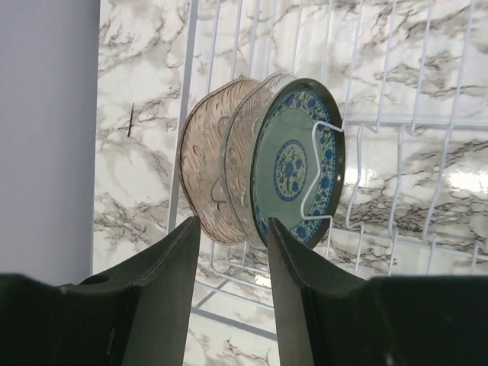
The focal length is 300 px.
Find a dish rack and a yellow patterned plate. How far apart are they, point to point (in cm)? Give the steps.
Dish rack: pixel (407, 126), depth ≈ 29.0 cm
Yellow patterned plate: pixel (206, 125), depth ≈ 21.9 cm
Gap across the image ≈ 18.8 cm
Depth gap = 29.0 - 21.9 = 7.1 cm
Distance = √(gap across the image² + depth gap²) = √(18.8² + 7.1²) = 20.1 cm
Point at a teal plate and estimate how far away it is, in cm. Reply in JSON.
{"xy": [284, 164], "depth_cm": 25.1}
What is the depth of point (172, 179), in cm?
40.5
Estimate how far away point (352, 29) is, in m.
0.308
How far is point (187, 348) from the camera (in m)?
0.401
